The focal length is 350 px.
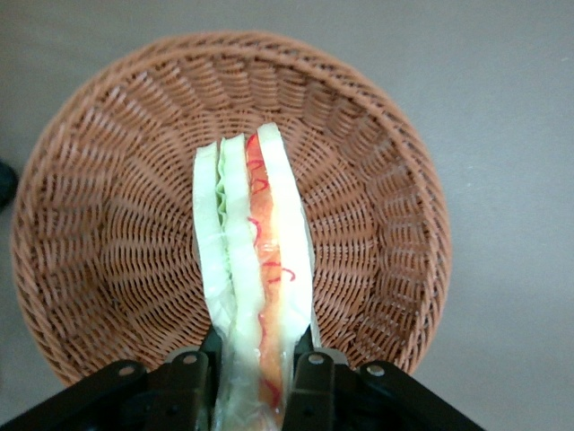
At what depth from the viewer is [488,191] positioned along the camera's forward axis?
28.5 centimetres

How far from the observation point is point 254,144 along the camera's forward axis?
180 millimetres

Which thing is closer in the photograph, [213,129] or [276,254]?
[276,254]

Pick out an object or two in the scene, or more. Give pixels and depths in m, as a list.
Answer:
- sandwich [253, 268]: 0.144 m
- basket [100, 233]: 0.271 m

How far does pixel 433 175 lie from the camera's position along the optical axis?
0.222 m

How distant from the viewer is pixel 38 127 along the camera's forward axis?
10.76 inches

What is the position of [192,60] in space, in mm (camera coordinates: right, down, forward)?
(-62, -101, 220)

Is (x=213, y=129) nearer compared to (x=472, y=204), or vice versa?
(x=213, y=129)

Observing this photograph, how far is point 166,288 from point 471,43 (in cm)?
30.7

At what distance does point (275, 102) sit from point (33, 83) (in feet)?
0.629

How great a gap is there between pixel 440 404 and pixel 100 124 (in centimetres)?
24.7

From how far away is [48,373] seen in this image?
296 millimetres

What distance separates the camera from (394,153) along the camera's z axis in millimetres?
226

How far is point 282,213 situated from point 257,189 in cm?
1.8

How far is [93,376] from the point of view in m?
0.107

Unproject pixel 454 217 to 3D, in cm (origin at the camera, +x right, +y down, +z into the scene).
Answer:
(13.6, -0.2, 28.6)

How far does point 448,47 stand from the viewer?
272mm

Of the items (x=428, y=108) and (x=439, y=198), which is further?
(x=428, y=108)
